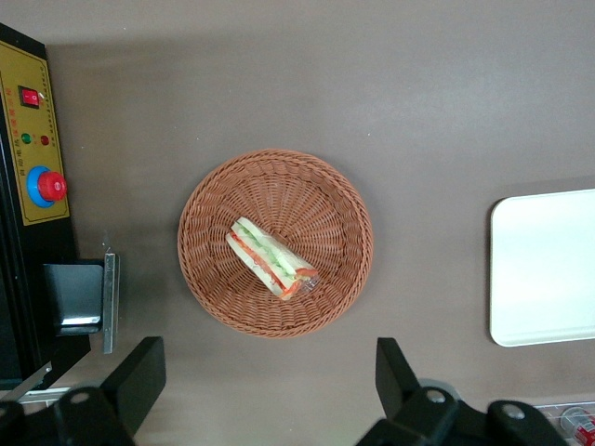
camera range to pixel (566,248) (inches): 23.7
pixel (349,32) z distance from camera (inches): 21.0
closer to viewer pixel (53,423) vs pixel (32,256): pixel (53,423)
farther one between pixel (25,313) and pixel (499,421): pixel (25,313)
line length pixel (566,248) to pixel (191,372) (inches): 26.9
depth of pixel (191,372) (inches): 25.4
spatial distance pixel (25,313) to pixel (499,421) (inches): 22.3
